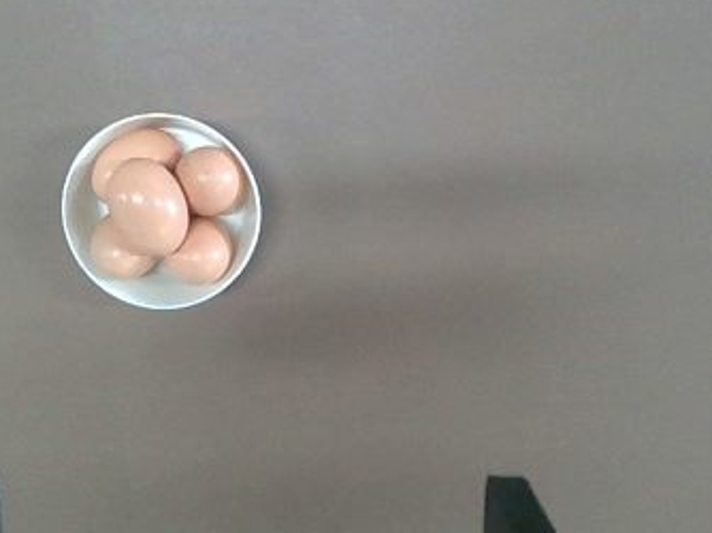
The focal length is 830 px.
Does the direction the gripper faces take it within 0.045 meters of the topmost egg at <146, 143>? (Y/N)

N

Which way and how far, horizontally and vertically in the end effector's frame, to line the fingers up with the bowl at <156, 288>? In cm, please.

7.9 to the left, then 3.9 down

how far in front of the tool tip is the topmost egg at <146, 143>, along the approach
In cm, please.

34.5

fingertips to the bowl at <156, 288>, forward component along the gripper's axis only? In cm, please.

34.8

